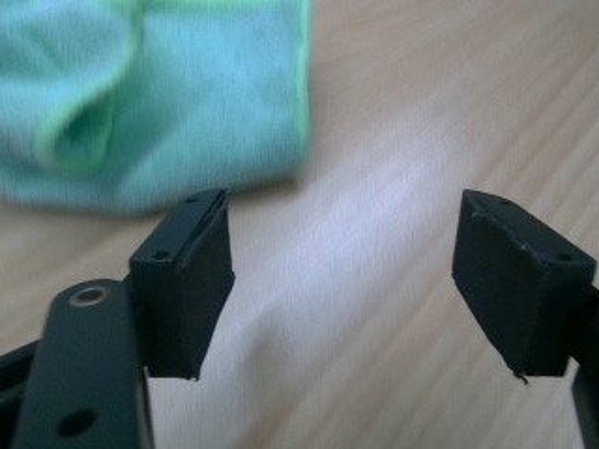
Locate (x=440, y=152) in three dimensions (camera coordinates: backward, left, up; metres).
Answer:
(-0.176, -0.062, 0.032)

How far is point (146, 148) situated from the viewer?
15.6 centimetres

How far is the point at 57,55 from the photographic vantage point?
0.451 feet

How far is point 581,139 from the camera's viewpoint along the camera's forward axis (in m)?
0.179

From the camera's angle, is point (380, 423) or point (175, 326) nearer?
point (175, 326)

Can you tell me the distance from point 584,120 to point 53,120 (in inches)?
8.63

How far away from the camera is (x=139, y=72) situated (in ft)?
0.505

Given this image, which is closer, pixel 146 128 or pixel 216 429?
pixel 216 429

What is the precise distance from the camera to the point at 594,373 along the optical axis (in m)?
0.067

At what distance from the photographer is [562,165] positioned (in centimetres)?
17.3

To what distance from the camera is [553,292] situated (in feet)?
0.235

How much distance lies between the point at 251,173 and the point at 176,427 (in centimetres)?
9.3

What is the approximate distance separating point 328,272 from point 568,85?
156 millimetres

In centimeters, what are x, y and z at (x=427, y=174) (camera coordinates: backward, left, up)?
(-17.1, -5.5, 2.1)

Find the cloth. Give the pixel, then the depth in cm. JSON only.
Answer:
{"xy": [122, 100], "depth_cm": 15.3}

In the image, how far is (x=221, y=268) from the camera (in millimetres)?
102

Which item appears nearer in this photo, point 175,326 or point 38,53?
point 175,326

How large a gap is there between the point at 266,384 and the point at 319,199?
73mm
